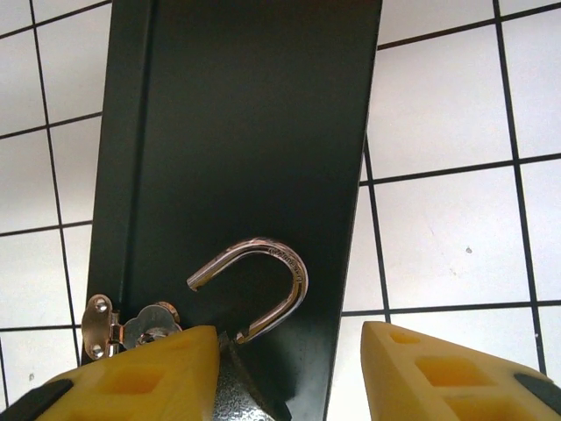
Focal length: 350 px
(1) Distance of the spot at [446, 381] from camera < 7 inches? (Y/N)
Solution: Y
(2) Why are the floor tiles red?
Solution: They aren't red; they're white.
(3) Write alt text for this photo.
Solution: A gripper reaches toward a curved metal hook shape on a dark box with a metal latch, set on white tiles.
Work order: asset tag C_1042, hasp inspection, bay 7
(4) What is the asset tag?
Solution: The asset tag is C_1042.
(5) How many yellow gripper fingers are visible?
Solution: Two yellow gripper fingers are visible.
